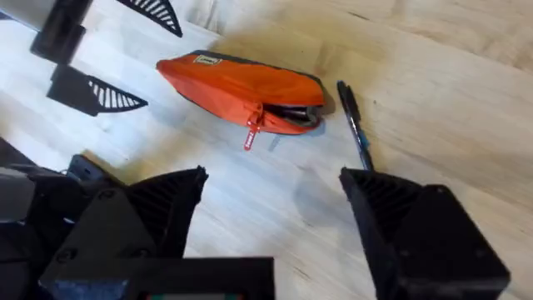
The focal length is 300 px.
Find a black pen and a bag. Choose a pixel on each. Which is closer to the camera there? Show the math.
Black pen: pixel (354, 125), depth ≈ 39.2 cm
Bag: pixel (241, 87), depth ≈ 35.1 cm
Depths: 35.1 < 39.2
Closer: bag
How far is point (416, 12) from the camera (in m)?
0.375
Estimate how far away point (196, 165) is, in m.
0.478
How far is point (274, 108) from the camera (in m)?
0.353
